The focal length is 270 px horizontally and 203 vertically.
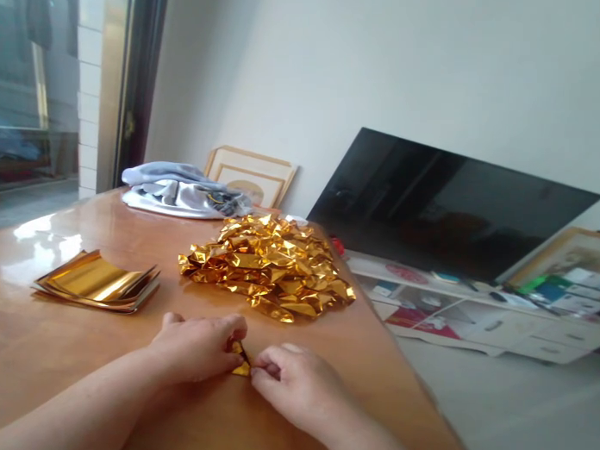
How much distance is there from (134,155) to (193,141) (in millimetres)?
374

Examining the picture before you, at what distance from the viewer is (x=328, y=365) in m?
0.285

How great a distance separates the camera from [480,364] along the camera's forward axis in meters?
2.106

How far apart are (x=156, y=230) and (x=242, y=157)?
738mm

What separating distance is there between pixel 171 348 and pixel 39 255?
2.703 metres

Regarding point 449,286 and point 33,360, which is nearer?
point 33,360

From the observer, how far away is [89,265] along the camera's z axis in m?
0.368

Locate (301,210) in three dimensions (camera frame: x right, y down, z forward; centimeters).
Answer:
(-0.9, -10.0, 161.8)

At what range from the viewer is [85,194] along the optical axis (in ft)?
4.313

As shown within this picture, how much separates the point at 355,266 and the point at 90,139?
165.0 cm

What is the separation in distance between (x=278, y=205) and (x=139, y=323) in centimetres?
139.4

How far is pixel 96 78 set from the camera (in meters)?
1.138

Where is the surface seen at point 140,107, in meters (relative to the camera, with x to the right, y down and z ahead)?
(-0.681, -0.657, 1.178)

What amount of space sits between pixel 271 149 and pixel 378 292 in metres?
1.242

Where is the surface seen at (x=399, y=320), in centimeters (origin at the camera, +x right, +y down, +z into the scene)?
(63.0, 82.5, 185.3)

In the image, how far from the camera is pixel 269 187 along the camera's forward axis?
1653 millimetres

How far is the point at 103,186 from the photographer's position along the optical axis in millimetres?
1276

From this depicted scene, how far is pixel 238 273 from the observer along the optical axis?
489 millimetres

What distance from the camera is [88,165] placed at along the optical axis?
4.151 feet
